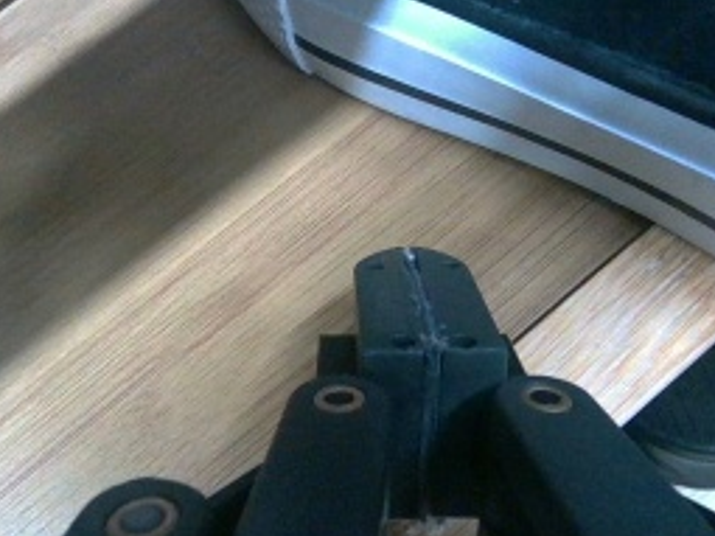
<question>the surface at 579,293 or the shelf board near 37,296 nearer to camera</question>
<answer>Going with the surface at 579,293.</answer>
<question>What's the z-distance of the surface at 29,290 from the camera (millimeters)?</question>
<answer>Roughly 141 mm from the viewpoint.</answer>
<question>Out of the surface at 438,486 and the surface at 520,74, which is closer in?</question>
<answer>The surface at 438,486 is in front.</answer>
